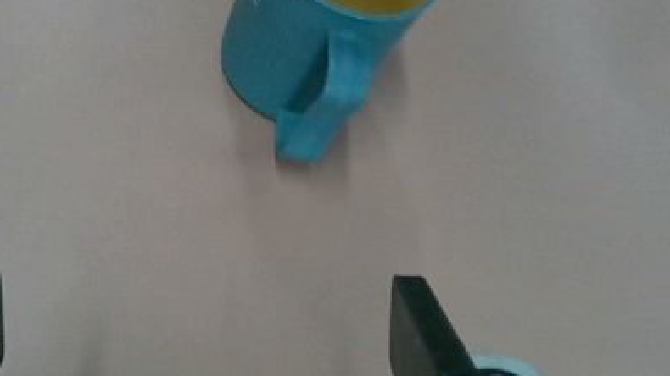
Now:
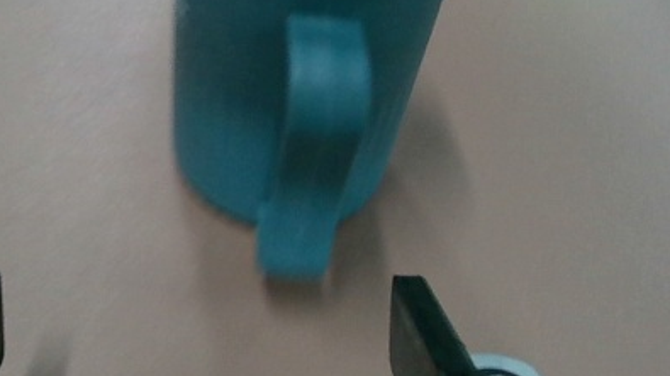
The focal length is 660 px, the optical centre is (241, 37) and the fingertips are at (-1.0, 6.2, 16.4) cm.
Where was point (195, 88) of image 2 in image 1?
[253, 41]
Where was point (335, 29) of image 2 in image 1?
[356, 42]
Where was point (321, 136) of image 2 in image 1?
[337, 104]
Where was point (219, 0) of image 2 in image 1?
[285, 6]
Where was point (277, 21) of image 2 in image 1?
[321, 29]
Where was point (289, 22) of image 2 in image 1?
[330, 34]
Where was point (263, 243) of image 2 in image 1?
[283, 137]
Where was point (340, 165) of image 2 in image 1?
[342, 115]
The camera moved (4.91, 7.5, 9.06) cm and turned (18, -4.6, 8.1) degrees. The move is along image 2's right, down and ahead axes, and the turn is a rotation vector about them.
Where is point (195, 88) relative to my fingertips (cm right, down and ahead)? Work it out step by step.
Same point in image 1: (253, 41)
Lens distortion: small
With the camera's turn undone = (253, 41) rotated by (-18, 4.6, -8.1) degrees = (324, 250)
Shift in y = 250 − 88 = 162 px
Pixels from centre = 250 − 37 = 213 px
Depth = (focal length × move down − pixels from centre × move ahead) ÷ shift = (660 × 7.5 − 213 × 9.06) ÷ 162 = (4950 − 1929.78) ÷ 162 = 3020.22 ÷ 162 = 18.6 cm
Right of the camera = (x − centre x) × depth ÷ focal length = (195 − 241) × 18.6 ÷ 660 = -1.3 cm
Down from the camera = (y − centre y) × depth ÷ focal length = (88 − 37) × 18.6 ÷ 660 = 1.4 cm
Offset = (right, down, depth) − fingertips = (-1.3, 1.4, 18.6) − (-1.0, 6.2, 16.4) = (-0.3, -4.8, 2.2) cm
Between the fingers? no
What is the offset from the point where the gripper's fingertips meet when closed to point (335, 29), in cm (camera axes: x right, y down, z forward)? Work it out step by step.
Same point in image 1: (356, 42)
Lens distortion: small
With the camera's turn undone = (356, 42) rotated by (-18, 4.6, -8.1) degrees = (434, 237)
Shift in y = 237 − 29 = 208 px
Pixels from centre = 237 − 37 = 200 px
Depth = (focal length × move down − pixels from centre × move ahead) ÷ shift = (660 × 7.5 − 200 × 9.06) ÷ 208 = (4950 − 1812) ÷ 208 = 3138 ÷ 208 = 15.1 cm
Right of the camera = (x − centre x) × depth ÷ focal length = (335 − 241) × 15.1 ÷ 660 = 2.2 cm
Down from the camera = (y − centre y) × depth ÷ focal length = (29 − 37) × 15.1 ÷ 660 = -0.2 cm
Offset = (right, down, depth) − fingertips = (2.2, -0.2, 15.1) − (-1.0, 6.2, 16.4) = (3.2, -6.4, -1.3) cm
Between the fingers? no
